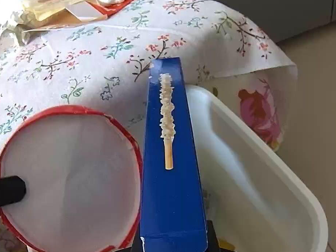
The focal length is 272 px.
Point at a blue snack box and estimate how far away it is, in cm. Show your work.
Location: (171, 194)
Endpoints: (142, 176), (198, 172)
Size in pixels = √((198 - 142)² + (176 - 172)²) = 56 px
Actual size ≈ 1.8 cm
Distance from the camera = focal length × actual size / size in pixels = 272 × 1.8 / 56 = 8.7 cm
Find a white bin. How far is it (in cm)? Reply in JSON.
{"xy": [302, 194], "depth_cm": 19.0}
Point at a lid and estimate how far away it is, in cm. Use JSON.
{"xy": [73, 179], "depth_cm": 18.0}
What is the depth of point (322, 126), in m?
0.523
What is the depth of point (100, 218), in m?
0.188
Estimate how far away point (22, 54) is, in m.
0.324
